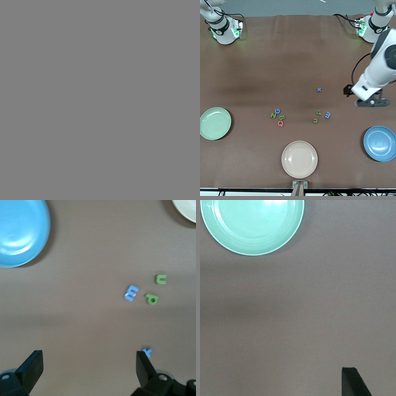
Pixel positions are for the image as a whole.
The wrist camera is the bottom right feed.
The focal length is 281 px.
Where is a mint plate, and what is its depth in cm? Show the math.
Location: (251, 202)
Endpoints: (200, 202), (303, 202)
Size in the image = 303 - 200 = 103 px
Actual size ≈ 19.8 cm
Distance = focal length · actual size / size in the image = 281 · 19.8 / 103 = 54.0 cm
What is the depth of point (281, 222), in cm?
55.5
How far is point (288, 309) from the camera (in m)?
0.591
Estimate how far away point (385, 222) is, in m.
0.554
